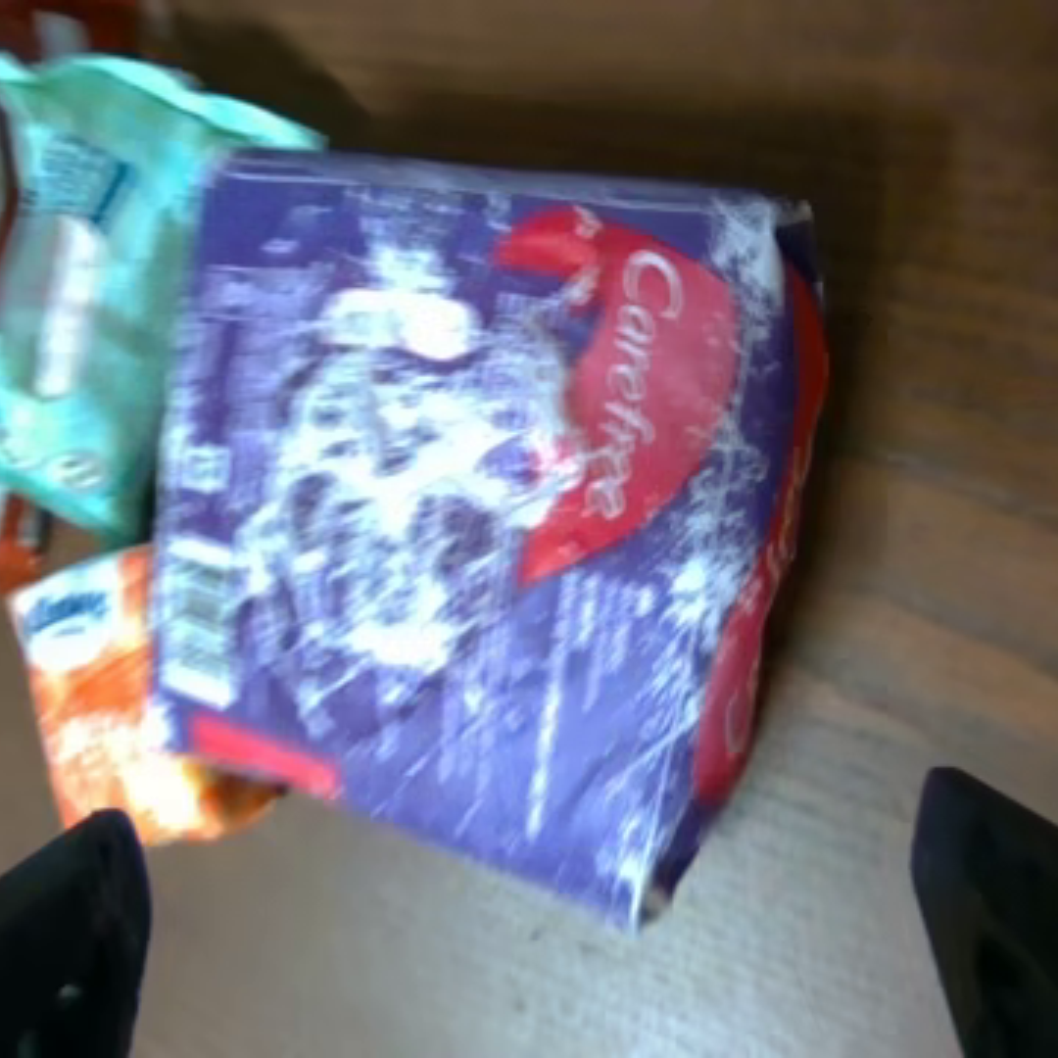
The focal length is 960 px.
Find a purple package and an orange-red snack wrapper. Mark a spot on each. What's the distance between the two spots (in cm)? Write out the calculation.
Purple package: at (501, 368), depth: about 15.1 cm
Orange-red snack wrapper: at (83, 630), depth: about 23.4 cm
Offset across the image: about 11.5 cm
Depth offset = 23.4 - 15.1 = 8.3 cm
Total distance = sqrt(offset across the image^2 + depth offset^2) = sqrt(11.5^2 + 8.3^2) = 14.2 cm
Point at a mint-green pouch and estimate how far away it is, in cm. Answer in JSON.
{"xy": [30, 395], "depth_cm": 22.5}
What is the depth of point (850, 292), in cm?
18.7
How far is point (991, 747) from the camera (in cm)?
18.1
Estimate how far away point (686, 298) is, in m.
0.143
